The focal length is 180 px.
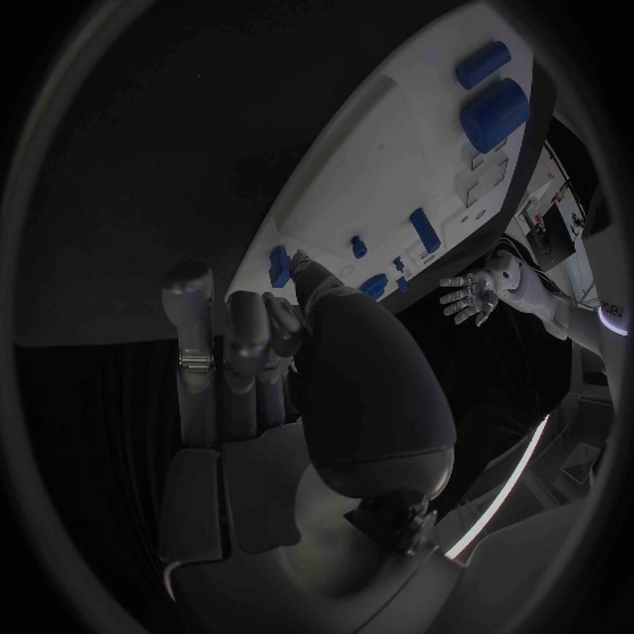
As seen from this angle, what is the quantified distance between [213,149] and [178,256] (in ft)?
0.268

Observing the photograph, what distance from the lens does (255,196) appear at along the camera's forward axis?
11.3 cm

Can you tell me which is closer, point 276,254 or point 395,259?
point 276,254

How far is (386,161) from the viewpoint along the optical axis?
0.097m

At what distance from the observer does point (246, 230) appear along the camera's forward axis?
13.4 centimetres

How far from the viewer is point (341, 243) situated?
6.34 inches

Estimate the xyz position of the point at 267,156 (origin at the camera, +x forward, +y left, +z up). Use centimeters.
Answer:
(9.3, 2.8, 8.0)

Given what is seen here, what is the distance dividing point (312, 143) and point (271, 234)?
66 mm

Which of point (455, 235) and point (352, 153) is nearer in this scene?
point (352, 153)

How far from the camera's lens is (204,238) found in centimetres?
12.2

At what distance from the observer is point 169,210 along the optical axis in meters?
0.090

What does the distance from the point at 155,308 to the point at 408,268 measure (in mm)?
400

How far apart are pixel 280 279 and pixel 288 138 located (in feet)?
0.290

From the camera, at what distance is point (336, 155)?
8.6cm

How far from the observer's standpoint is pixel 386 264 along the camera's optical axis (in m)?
0.277

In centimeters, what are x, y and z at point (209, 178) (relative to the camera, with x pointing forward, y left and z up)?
(8.8, 6.5, 6.9)

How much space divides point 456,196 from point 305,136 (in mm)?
209

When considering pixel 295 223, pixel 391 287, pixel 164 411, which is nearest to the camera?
pixel 295 223

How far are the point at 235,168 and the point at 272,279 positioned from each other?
0.080 m

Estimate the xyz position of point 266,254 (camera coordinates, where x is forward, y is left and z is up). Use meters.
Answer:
(0.157, 0.042, 0.045)

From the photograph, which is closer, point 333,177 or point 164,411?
point 333,177

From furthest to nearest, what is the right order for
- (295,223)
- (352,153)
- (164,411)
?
(164,411) > (295,223) > (352,153)

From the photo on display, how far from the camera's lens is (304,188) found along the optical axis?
0.101 meters
